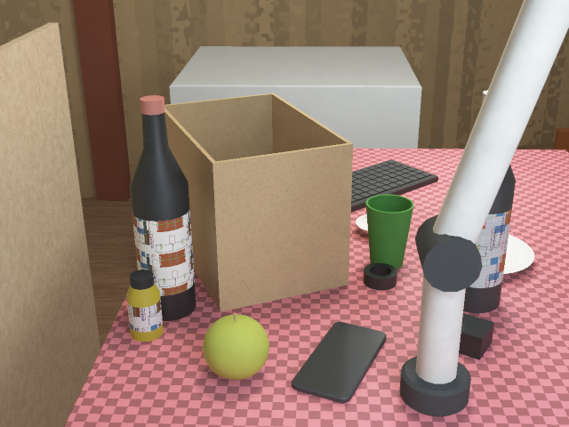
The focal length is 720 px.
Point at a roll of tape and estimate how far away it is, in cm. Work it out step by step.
Pixel: (380, 276)
Edge pixels: (364, 276), (396, 276)
Apparent size = 396 - 364 = 32 px
Real size ~ 4.8 cm
Depth = focal length * real size / apparent size = 720 * 4.8 / 32 = 108.0 cm
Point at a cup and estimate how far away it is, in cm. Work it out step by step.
Pixel: (388, 228)
Edge pixels: (378, 262), (391, 195)
Apparent size = sqrt((391 - 378)**2 + (262 - 195)**2) = 68 px
Real size ~ 10.8 cm
Depth = focal length * real size / apparent size = 720 * 10.8 / 68 = 114.4 cm
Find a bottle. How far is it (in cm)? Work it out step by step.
Pixel: (163, 215)
Edge pixels: (152, 95), (168, 320)
Apparent size = sqrt((168 - 152)**2 + (320 - 95)**2) = 226 px
Real size ~ 30.6 cm
Depth = focal length * real size / apparent size = 720 * 30.6 / 226 = 97.5 cm
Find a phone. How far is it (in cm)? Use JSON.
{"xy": [340, 362], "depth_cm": 88.7}
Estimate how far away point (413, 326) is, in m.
0.975
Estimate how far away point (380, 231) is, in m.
1.089
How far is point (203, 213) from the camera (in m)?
1.012
